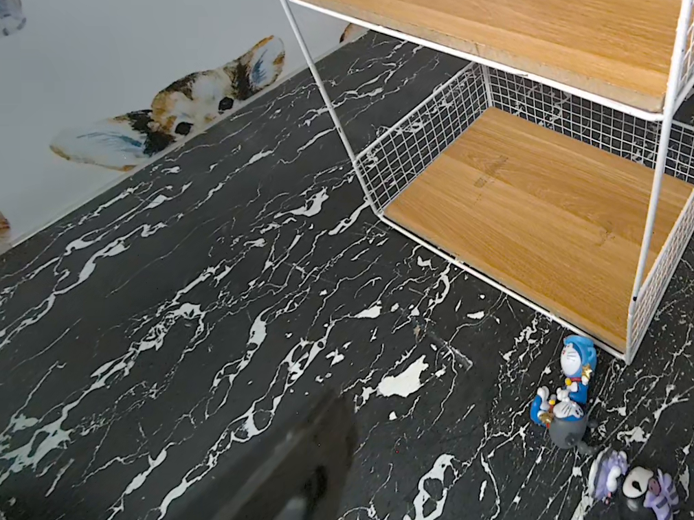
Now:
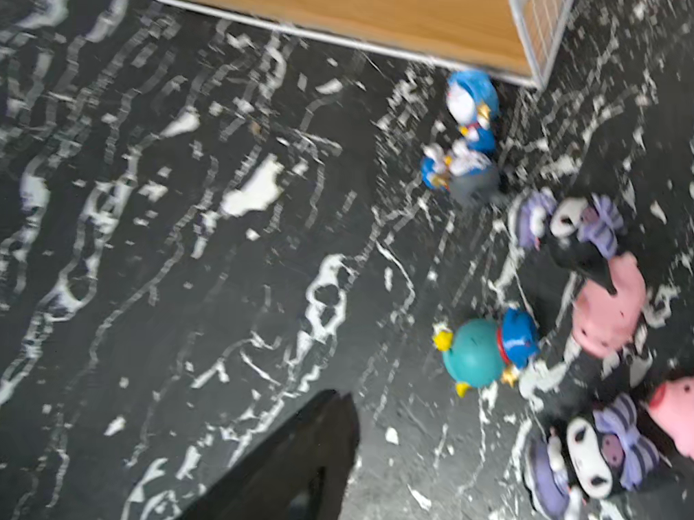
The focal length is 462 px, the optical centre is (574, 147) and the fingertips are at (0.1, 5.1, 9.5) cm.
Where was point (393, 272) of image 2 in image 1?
[487, 485]
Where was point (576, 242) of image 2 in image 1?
[641, 508]
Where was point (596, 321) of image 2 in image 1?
out of view
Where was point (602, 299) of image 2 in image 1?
out of view
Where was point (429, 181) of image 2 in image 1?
[536, 416]
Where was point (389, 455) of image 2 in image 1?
out of view
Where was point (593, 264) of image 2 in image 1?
out of view
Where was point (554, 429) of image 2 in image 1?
out of view
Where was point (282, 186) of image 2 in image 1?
[424, 383]
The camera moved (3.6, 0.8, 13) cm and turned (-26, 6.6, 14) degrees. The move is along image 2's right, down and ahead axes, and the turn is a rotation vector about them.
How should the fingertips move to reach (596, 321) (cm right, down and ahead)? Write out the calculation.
Match in image 1: out of view, so can't triangulate
Estimated depth ≈ 22.3 cm
Right of the camera ≈ 1.1 cm
Down from the camera ≈ 7.8 cm
From the fingertips = (right, down, depth) − fingertips = (1.1, 7.8, 22.3) − (0.1, 5.1, 9.5) = (1.0, 2.7, 12.8) cm
Between the fingers? no
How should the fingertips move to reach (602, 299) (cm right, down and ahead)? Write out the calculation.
Match in image 1: out of view, so can't triangulate
Estimated depth ≈ 22.5 cm
Right of the camera ≈ 1.4 cm
Down from the camera ≈ 6.9 cm
From the fingertips = (right, down, depth) − fingertips = (1.4, 6.9, 22.5) − (0.1, 5.1, 9.5) = (1.3, 1.8, 13.0) cm
Between the fingers? no
